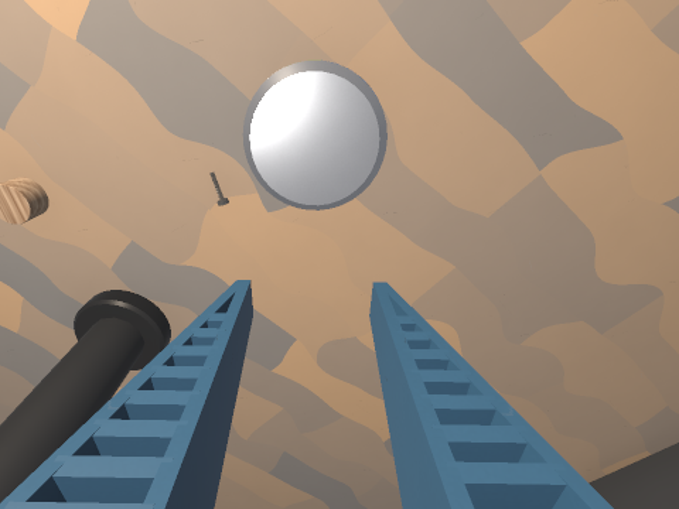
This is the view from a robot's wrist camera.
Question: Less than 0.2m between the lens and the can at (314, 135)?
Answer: Yes.

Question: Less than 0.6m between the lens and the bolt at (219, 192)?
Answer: Yes.

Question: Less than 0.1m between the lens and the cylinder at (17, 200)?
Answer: No.

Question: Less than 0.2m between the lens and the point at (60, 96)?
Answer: No.

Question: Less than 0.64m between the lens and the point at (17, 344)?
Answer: Yes.

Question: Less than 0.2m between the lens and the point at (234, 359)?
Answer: Yes.

